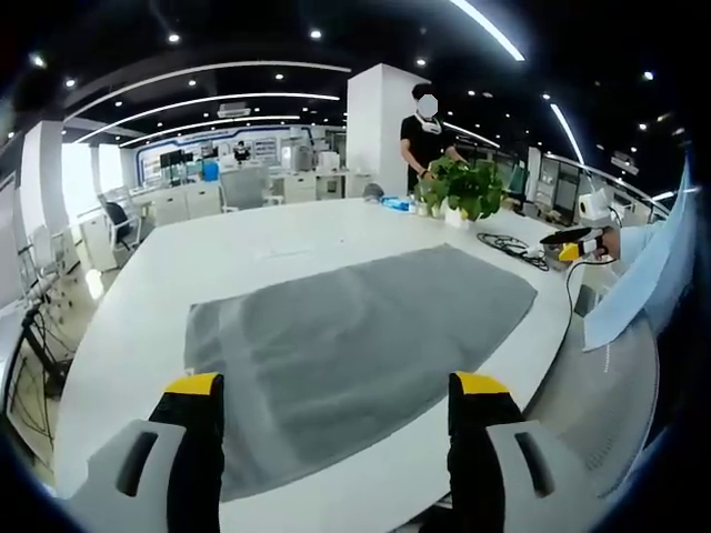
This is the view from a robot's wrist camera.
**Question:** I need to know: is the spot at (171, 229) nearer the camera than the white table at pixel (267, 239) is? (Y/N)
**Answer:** N

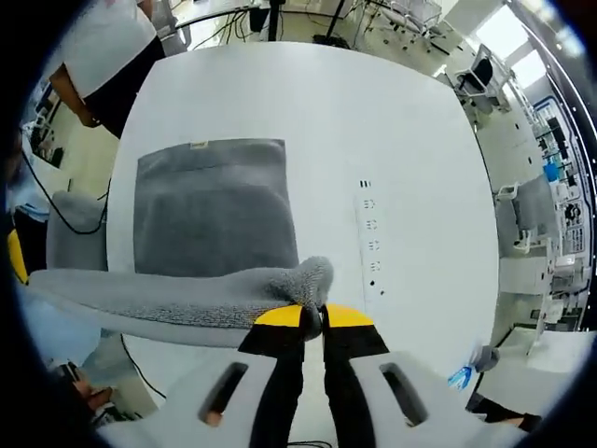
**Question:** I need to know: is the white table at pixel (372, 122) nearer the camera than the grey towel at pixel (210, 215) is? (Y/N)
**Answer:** N

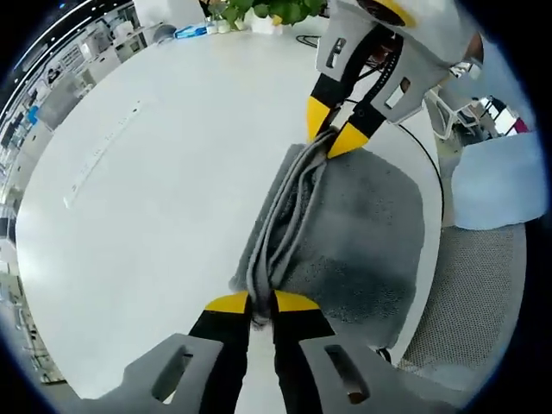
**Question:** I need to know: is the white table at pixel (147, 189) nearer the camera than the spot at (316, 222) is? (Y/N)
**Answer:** N

